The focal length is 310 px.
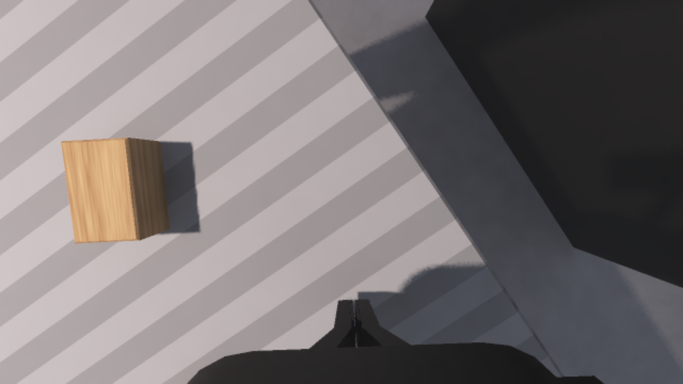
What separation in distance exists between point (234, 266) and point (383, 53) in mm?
745

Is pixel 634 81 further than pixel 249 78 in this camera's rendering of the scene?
Yes

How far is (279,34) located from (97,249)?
15.2 centimetres

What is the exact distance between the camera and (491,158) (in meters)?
0.801

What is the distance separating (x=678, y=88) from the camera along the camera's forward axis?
36.1 centimetres

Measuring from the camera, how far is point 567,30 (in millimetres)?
443

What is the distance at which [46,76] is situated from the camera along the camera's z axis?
159 mm

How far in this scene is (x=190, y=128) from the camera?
0.529 ft

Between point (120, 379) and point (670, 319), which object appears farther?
point (670, 319)

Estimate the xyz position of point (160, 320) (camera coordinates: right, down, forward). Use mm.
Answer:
(-101, 72, 171)

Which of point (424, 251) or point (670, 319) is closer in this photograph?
point (424, 251)

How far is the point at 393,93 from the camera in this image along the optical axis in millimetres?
788

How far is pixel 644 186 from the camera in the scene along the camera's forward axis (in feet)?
1.613

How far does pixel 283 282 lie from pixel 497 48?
641 mm

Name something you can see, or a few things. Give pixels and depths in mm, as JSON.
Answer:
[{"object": "block", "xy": [115, 189], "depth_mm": 138}]

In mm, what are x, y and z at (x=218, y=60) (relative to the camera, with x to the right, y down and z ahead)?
(-64, -68, 158)

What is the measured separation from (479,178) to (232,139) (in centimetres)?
77.1

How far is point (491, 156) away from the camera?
80.0 centimetres
